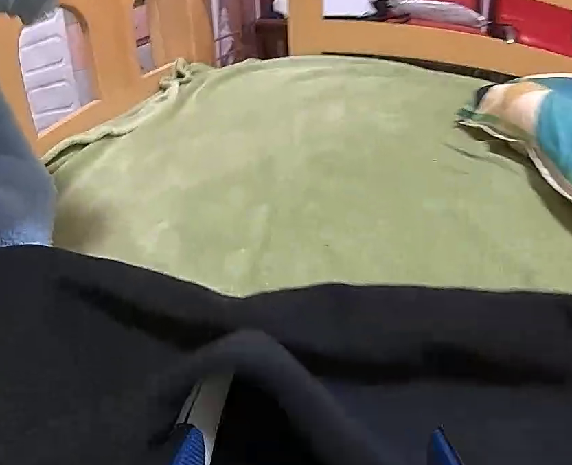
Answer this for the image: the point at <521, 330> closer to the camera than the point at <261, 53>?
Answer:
Yes
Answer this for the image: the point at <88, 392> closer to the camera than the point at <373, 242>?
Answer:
Yes
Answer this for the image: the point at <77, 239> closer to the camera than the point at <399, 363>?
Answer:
No
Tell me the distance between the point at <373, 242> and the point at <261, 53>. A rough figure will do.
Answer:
1478 mm
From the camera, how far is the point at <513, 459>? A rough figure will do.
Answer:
163 mm
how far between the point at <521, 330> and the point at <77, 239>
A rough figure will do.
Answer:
364 mm
